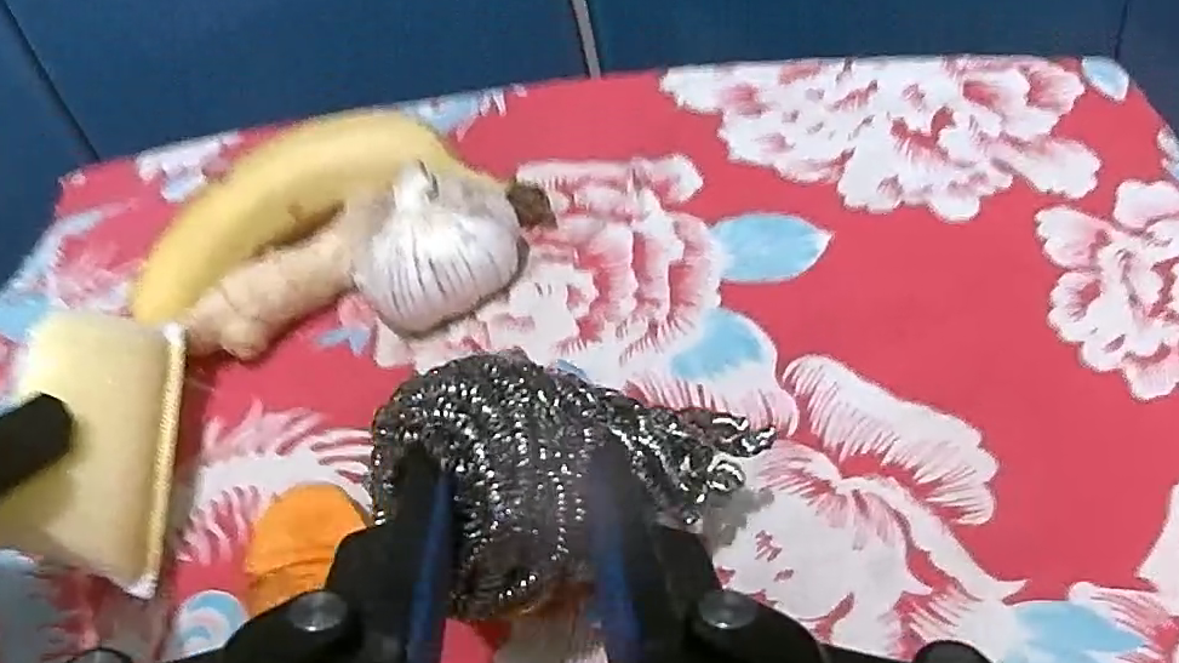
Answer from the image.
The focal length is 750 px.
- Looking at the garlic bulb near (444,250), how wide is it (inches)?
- about 1.7 in
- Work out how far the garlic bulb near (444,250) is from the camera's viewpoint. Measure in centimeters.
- about 21.9 cm
